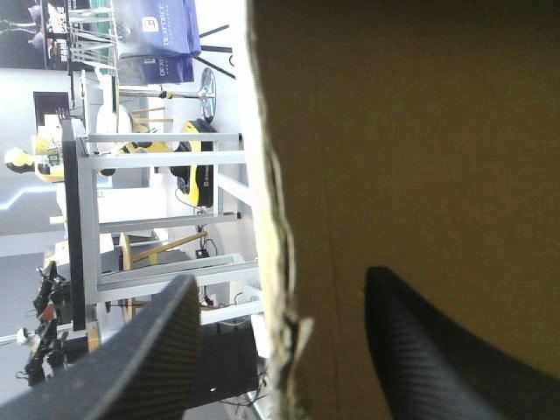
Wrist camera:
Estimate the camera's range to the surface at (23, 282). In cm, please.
Estimated at 369 centimeters.
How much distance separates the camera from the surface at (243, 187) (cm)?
225 centimeters.
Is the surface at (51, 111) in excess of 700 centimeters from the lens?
no
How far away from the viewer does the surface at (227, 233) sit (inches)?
That's 113 inches.
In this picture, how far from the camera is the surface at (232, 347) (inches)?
Looks like 77 inches.
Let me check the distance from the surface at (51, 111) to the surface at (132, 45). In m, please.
My estimate is 2.85 meters.
